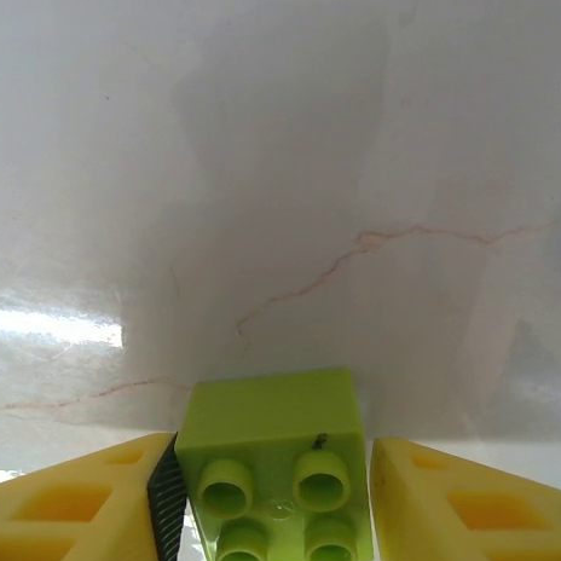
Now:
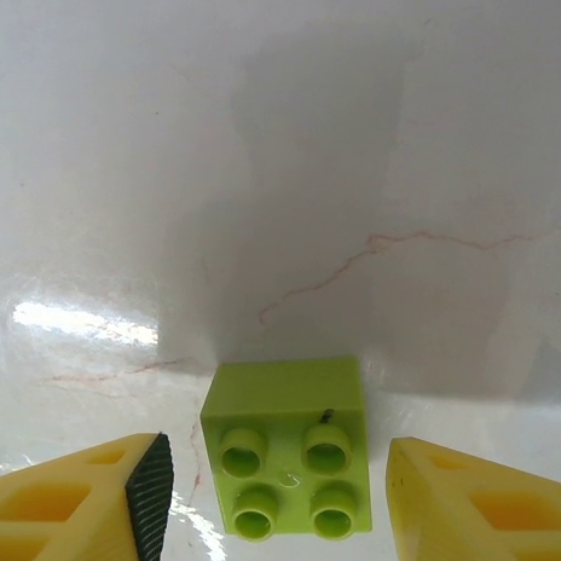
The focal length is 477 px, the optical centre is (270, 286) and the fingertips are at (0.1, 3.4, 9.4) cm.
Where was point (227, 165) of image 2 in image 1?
[194, 159]
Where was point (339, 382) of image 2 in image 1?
[331, 400]
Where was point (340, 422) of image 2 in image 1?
[335, 447]
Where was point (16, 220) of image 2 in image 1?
out of view
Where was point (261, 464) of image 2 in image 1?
[248, 499]
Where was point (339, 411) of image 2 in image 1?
[333, 435]
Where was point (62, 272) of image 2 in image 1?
[8, 287]
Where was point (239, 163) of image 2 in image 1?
[208, 158]
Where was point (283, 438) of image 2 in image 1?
[271, 468]
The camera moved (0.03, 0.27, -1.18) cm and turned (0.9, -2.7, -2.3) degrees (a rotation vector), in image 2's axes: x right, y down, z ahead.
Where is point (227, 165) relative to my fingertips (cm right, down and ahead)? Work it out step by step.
Match in image 1: (194, 159)
Lens distortion: small
Corrected for the turn = (194, 159) rotated by (-0.9, 2.7, 2.3) degrees = (222, 165)
Parallax in x = 222 − 227 = -5 px, too small to triangulate
Depth ≈ 9.2 cm
Right of the camera = (x − centre x) × depth / focal length = (227 − 270) × 9.2 / 477 = -0.8 cm
Down from the camera = (y − centre y) × depth / focal length = (165 − 286) × 9.2 / 477 = -2.3 cm
From the fingertips = (right, down, depth) − fingertips = (-0.8, -2.3, 9.2) − (0.1, 3.4, 9.4) = (-0.9, -5.7, -0.2) cm
Would closing now pinch that exact spot? no
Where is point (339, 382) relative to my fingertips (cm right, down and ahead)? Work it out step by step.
Match in image 1: (331, 400)
Lens distortion: small
Corrected for the turn = (331, 400) rotated by (-0.9, 2.7, 2.3) degrees = (349, 412)
Parallax in y = 412 − 382 = 30 px
Pixels from centre = 412 − 286 = 126 px
Depth = (focal length × move down − pixels from centre × move ahead) / parallax = (477 × 0.27 − 126 × (-1.18)) / 30 = (128.79 − (-148.68)) / 30 = 277.47 / 30 = 9.2 cm
Right of the camera = (x − centre x) × depth / focal length = (339 − 270) × 9.2 / 477 = 1.3 cm
Down from the camera = (y − centre y) × depth / focal length = (382 − 286) × 9.2 / 477 = 1.9 cm
From the fingertips = (right, down, depth) − fingertips = (1.3, 1.9, 9.2) − (0.1, 3.4, 9.4) = (1.2, -1.5, -0.2) cm
Would closing now pinch that exact spot? maybe
